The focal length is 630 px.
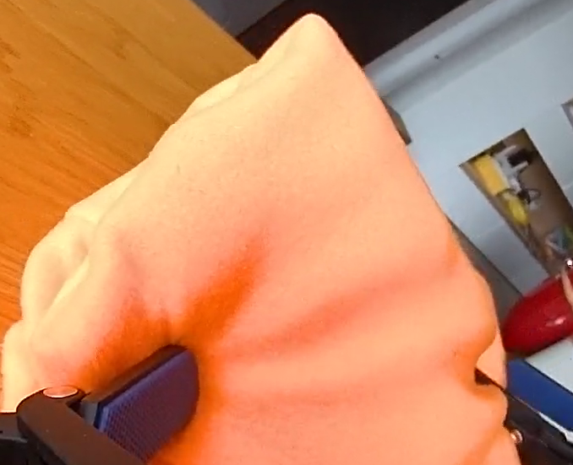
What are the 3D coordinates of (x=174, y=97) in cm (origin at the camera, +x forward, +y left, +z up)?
(30.3, 5.6, 6.5)

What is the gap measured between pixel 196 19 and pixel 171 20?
0.113ft

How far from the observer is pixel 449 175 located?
2.769m

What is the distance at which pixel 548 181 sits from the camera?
3089mm

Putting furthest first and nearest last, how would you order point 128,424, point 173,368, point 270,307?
point 270,307 → point 173,368 → point 128,424

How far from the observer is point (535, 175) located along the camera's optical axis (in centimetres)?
305.8

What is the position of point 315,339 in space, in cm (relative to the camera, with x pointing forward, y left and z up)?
(15.8, -0.7, -2.7)

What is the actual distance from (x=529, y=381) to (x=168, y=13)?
0.932ft

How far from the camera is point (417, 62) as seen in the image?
212.1 centimetres

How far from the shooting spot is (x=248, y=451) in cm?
14.7

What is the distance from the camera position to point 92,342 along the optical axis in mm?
132

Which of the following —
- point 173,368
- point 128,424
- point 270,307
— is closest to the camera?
point 128,424

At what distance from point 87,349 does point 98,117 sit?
13.5cm

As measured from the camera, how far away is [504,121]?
254.4 centimetres

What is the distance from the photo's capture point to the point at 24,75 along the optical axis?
21.4cm

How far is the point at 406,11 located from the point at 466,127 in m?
1.052

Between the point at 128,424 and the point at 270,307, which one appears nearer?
the point at 128,424

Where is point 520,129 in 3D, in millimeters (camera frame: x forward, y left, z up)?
(2704, -1050, 467)

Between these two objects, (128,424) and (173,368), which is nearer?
(128,424)

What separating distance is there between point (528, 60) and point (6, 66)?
242.4 cm

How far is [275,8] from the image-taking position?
5.053 ft

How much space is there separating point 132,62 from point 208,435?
195 mm
